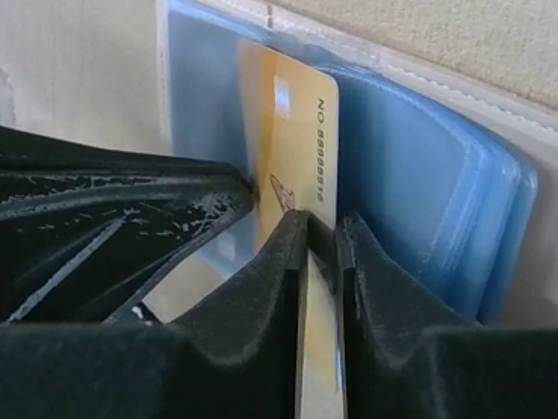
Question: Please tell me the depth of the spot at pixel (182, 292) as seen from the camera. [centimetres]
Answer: 27.0

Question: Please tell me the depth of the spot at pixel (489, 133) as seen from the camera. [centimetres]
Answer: 11.4

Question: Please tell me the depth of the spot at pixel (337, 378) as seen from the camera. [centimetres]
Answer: 17.3

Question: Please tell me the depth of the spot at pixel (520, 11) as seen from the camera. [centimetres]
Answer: 10.2

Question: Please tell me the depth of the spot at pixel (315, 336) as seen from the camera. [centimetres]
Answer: 17.4

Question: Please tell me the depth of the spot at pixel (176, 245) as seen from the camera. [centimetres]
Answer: 17.6

